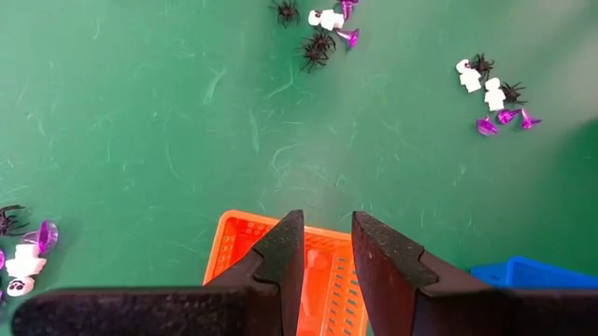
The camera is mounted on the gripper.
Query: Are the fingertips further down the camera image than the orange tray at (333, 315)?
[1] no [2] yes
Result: 1
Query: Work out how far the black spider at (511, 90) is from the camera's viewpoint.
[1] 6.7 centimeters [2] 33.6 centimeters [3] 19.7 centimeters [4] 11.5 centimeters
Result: 2
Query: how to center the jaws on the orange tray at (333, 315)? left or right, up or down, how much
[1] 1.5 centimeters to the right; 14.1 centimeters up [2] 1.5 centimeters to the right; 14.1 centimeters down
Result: 2
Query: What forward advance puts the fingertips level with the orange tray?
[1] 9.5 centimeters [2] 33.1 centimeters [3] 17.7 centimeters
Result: 1
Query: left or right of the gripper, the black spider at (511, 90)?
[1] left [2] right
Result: 2
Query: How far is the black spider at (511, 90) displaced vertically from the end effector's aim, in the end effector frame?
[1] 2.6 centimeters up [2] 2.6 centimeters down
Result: 1
